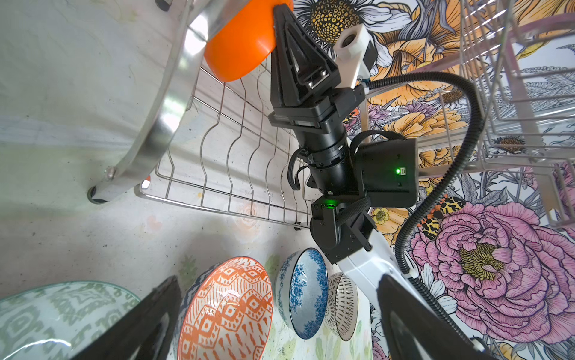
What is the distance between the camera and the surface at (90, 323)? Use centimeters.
approximately 15.5 centimeters
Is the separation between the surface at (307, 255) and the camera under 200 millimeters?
nope
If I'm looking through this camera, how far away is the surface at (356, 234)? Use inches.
approximately 9.8 inches
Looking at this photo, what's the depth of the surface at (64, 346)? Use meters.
approximately 0.147 meters
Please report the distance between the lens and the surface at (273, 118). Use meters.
approximately 0.246 meters
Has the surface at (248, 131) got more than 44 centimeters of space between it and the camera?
nope
